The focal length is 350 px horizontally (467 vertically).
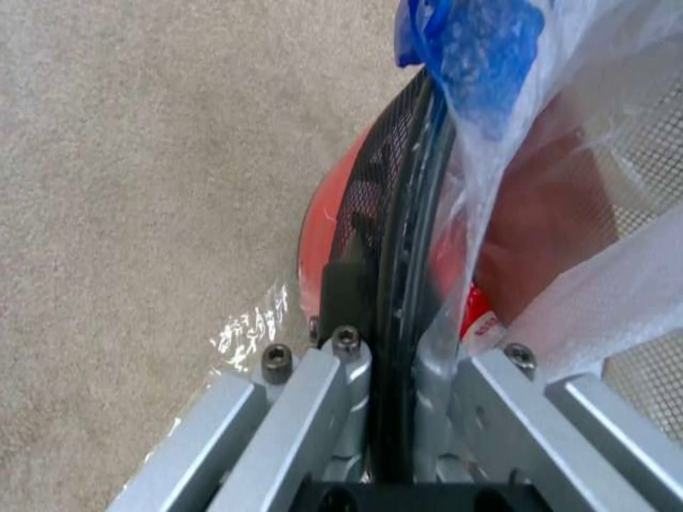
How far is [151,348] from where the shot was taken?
0.336 meters

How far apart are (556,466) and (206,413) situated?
0.223ft

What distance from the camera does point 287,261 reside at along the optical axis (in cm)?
38.8

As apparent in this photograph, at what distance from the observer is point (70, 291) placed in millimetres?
321

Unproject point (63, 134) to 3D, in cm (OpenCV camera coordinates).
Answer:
(-27.3, -9.0, 33.9)

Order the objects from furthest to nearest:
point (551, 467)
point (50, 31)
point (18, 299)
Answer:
point (50, 31) → point (18, 299) → point (551, 467)

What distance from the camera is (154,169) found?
1.176ft

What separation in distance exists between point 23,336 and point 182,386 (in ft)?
0.453

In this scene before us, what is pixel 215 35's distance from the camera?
0.401m

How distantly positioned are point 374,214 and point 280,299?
27.4 cm

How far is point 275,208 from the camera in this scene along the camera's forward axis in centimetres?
39.2

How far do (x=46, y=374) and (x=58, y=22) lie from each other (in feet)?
0.872

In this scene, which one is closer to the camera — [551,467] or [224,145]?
[551,467]

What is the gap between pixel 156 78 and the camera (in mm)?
373

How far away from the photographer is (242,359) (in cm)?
36.2

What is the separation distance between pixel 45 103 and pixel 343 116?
0.311m

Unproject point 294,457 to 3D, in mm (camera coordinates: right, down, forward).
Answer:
(-9, 28, 64)

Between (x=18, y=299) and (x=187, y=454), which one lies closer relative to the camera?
(x=187, y=454)

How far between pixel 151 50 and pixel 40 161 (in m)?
0.137

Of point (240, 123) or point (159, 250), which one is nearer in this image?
point (159, 250)

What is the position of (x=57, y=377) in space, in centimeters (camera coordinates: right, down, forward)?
(-25.4, 8.2, 31.0)

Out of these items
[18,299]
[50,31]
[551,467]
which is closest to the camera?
[551,467]

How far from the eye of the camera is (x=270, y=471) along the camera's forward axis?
0.202 feet
